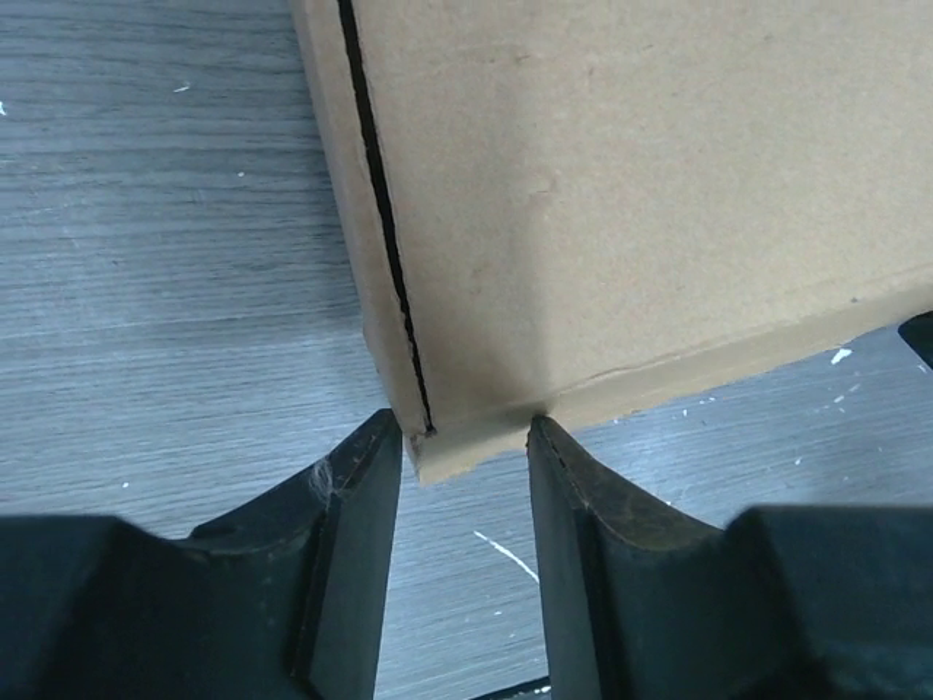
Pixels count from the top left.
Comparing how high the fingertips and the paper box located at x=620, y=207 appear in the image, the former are lower.
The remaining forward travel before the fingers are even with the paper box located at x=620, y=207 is 0.023 m.
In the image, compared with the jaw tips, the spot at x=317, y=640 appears lower.
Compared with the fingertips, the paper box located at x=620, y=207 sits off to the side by 0.036 m right.
